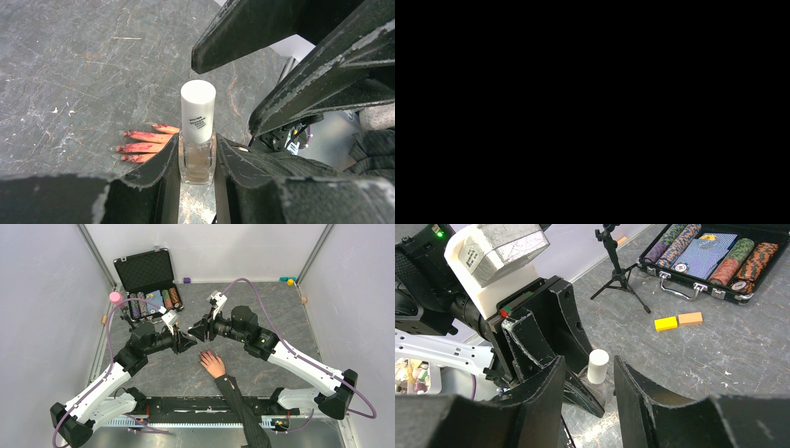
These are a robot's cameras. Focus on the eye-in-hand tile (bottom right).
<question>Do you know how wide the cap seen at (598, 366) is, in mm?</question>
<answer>15 mm</answer>
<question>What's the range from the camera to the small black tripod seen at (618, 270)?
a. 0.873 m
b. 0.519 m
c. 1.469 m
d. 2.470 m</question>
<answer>b. 0.519 m</answer>
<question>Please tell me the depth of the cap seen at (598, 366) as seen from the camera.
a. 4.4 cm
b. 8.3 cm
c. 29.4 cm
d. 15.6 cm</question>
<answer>d. 15.6 cm</answer>
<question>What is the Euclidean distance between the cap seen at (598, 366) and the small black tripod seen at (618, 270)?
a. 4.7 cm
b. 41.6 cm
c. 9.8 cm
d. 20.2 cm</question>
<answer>b. 41.6 cm</answer>
